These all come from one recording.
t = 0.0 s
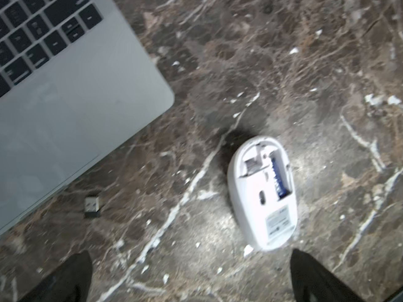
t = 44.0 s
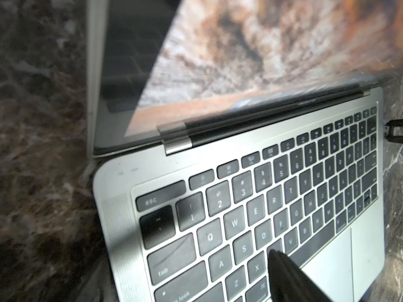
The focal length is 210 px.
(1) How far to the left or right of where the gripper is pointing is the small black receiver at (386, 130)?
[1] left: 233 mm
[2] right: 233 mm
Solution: 2
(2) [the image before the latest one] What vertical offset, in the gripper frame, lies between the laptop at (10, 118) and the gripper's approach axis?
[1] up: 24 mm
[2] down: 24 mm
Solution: 1
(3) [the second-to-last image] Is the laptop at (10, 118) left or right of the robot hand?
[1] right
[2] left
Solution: 2
